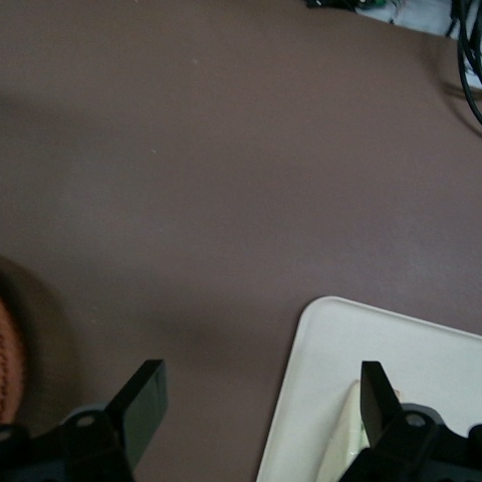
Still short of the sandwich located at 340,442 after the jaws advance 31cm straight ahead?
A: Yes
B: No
B
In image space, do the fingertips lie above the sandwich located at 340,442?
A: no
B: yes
B
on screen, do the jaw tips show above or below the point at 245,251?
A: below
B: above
A
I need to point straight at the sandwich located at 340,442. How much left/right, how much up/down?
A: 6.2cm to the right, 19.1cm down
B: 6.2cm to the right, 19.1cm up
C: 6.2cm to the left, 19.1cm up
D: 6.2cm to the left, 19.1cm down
A
